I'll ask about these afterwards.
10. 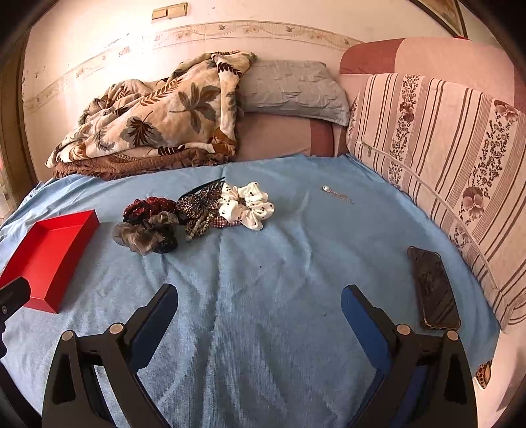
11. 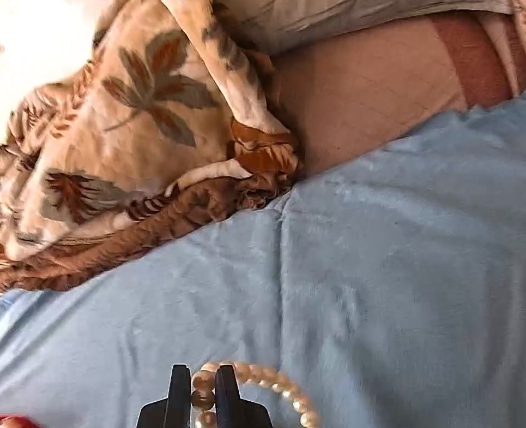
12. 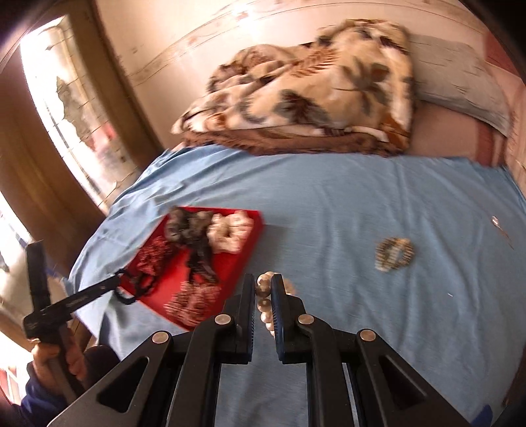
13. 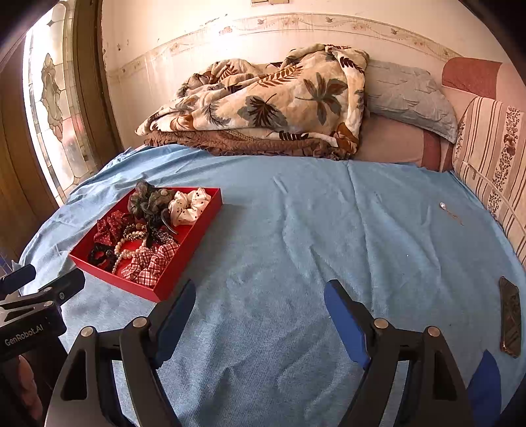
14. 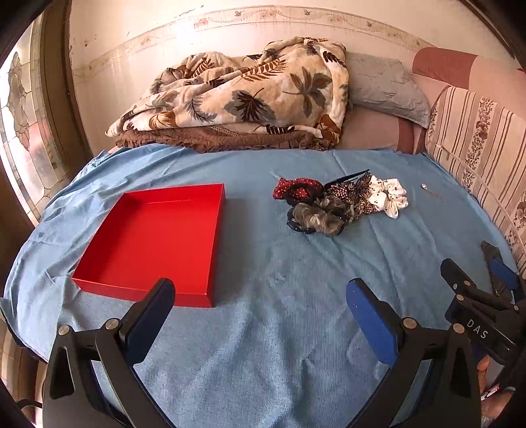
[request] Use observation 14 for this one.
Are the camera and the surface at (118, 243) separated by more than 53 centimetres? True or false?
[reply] False
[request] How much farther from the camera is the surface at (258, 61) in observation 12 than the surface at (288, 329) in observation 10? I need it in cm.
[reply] 38.8 centimetres
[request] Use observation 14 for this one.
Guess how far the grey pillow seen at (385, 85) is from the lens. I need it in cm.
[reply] About 47.2 centimetres
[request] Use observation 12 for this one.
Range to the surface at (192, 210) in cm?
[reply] About 42.6 centimetres
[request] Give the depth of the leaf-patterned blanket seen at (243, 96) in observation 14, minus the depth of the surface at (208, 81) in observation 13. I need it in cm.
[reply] -22.1 centimetres
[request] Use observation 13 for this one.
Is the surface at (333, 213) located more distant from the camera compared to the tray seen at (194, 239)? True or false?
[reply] True
